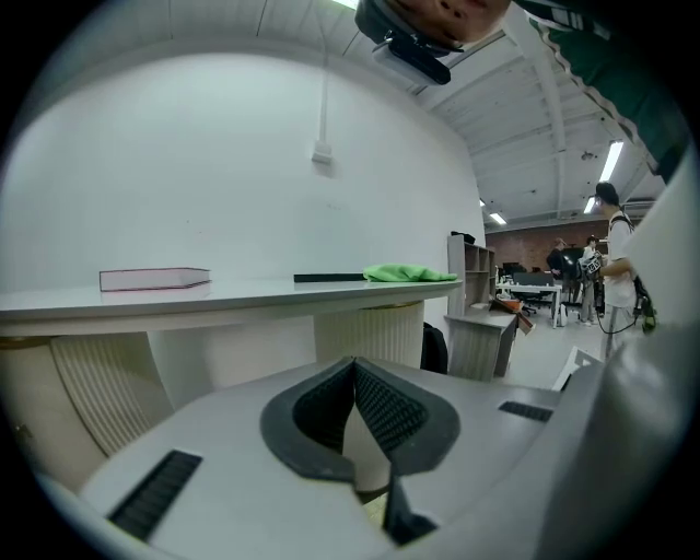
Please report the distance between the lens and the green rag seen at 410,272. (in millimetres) 263
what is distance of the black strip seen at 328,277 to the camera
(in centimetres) 32
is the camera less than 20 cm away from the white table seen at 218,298 yep
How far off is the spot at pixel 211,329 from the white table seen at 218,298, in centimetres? 55
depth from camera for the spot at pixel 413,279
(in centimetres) 26
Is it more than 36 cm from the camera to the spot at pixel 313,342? yep
